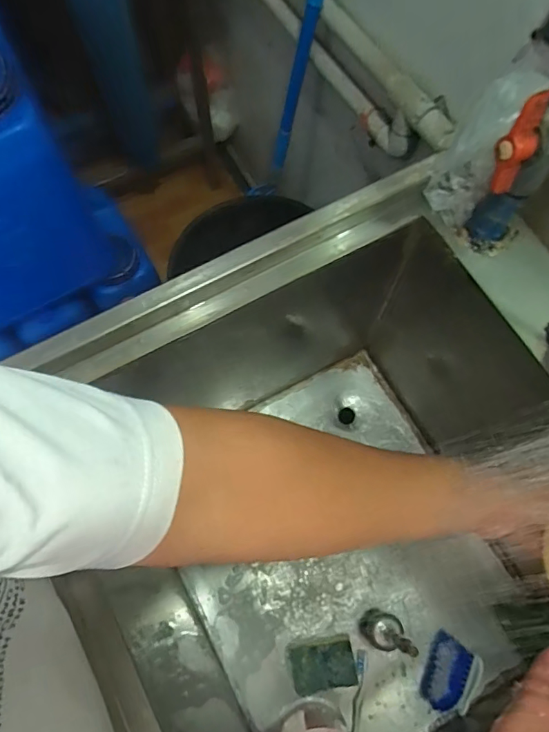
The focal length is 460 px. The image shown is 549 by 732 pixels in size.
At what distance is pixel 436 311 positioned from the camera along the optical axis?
0.862 metres

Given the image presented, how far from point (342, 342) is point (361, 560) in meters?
0.417

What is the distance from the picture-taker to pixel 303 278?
55.9cm

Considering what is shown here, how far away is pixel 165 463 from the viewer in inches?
9.13

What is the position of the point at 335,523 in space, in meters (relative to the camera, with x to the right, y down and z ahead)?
(0.037, 0.096, 0.273)

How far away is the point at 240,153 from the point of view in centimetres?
155.7

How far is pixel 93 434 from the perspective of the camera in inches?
8.24

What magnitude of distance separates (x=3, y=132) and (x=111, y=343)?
1.307 ft

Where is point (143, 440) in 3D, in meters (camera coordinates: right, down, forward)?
(-0.065, 0.038, 0.227)

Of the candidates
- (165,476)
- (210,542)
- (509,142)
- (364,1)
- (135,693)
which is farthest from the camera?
(364,1)

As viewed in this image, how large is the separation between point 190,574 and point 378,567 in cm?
32.6

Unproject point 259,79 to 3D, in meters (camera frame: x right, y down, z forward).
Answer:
(-0.044, -0.811, 1.423)

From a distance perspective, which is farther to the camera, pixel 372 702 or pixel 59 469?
pixel 372 702

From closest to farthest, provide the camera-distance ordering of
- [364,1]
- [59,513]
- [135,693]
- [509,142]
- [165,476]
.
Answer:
1. [59,513]
2. [165,476]
3. [135,693]
4. [509,142]
5. [364,1]

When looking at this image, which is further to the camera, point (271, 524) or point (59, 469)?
point (271, 524)

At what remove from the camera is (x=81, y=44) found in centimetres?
114.2

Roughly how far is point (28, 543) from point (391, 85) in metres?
0.826

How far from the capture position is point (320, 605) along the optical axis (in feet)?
2.470

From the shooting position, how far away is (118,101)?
1.434 meters

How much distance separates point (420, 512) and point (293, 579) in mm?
534

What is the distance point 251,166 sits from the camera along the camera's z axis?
1581mm

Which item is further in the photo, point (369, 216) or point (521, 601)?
point (521, 601)

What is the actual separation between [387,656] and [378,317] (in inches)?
22.41
